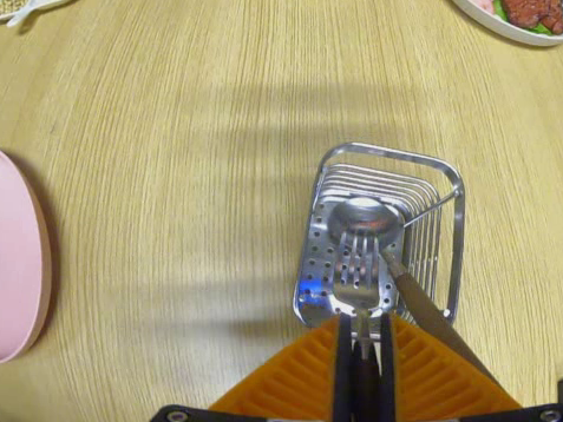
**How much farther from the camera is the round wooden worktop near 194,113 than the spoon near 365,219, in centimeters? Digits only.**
6

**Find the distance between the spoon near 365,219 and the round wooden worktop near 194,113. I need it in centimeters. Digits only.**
17

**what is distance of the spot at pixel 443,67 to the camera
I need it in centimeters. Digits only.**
31

